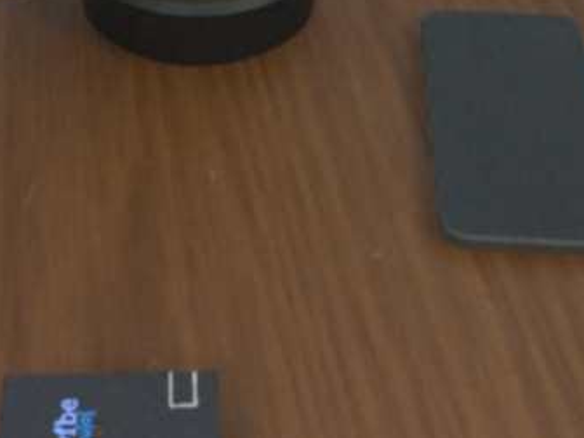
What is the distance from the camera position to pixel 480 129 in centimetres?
52.9

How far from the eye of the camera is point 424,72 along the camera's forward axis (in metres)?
0.561

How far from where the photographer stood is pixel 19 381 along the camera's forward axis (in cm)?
40.0

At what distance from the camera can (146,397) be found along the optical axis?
0.399m

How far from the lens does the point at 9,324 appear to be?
1.462 feet

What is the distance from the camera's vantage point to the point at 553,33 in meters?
0.583
